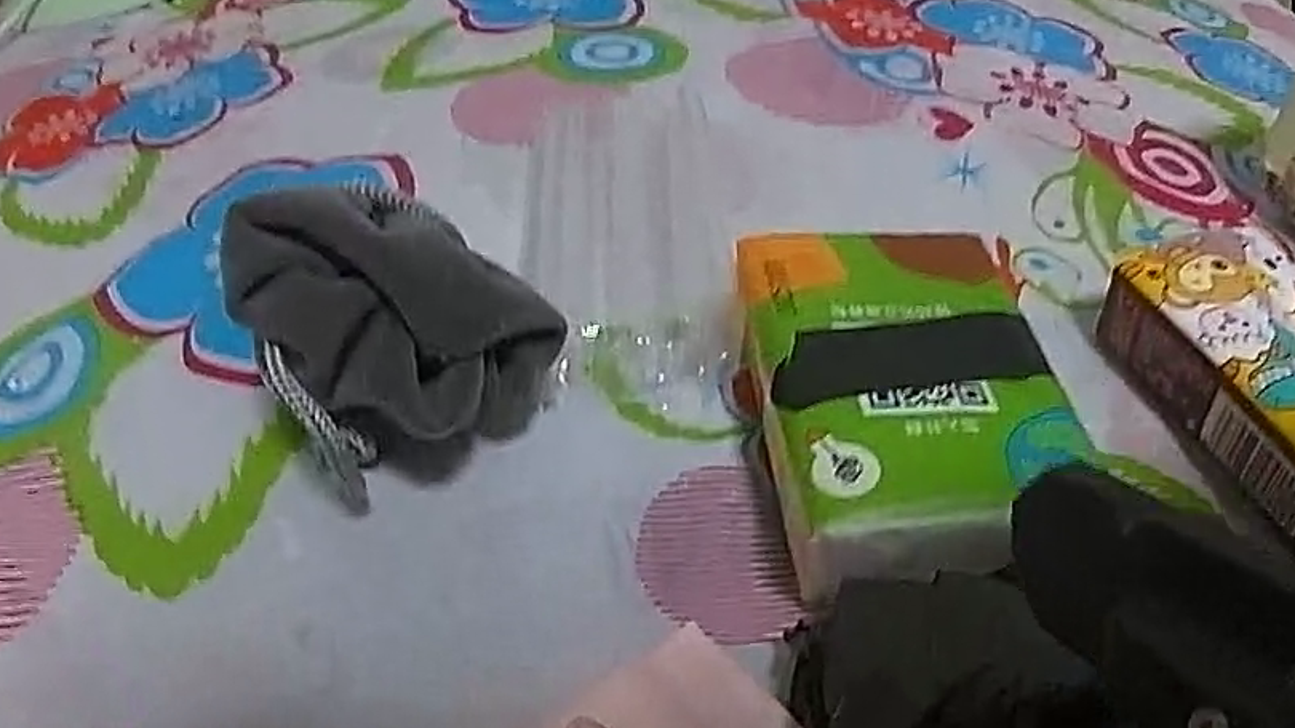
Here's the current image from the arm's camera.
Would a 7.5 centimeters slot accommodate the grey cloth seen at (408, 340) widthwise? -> yep
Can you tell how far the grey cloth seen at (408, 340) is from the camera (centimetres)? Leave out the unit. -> 15.7
